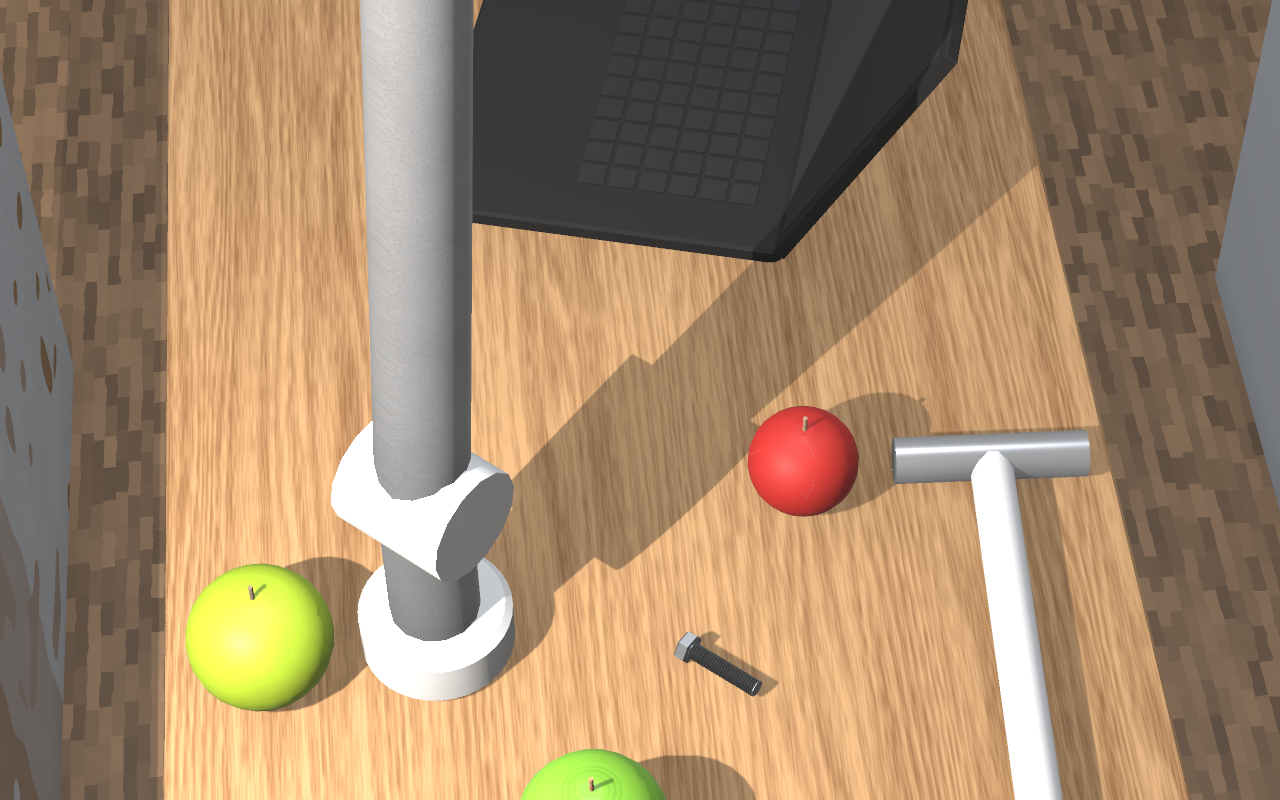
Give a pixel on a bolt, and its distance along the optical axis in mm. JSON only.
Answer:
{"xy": [715, 664], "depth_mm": 1657}

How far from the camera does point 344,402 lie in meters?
1.789

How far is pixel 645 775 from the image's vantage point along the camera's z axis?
5.105 ft

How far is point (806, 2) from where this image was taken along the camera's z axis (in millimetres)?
1977

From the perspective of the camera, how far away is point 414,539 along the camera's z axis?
154.9cm

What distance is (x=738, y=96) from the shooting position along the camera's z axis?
6.310ft

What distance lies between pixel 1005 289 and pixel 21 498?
2.846ft

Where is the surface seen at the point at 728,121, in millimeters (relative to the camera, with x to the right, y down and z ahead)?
(55, -174, 1910)

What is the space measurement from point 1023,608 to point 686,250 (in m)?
0.335

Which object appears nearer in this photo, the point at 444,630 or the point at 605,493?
the point at 444,630

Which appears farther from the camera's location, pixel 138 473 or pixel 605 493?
pixel 138 473

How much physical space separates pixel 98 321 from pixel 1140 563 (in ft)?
3.088

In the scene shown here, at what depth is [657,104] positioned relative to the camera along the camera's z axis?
1.921 metres

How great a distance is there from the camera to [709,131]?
1.906 meters

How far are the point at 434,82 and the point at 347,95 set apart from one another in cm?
61.4

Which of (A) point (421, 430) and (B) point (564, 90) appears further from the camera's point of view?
(B) point (564, 90)

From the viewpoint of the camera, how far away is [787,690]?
1660 mm

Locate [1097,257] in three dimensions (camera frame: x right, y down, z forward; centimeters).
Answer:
(41.3, -12.9, 275.5)
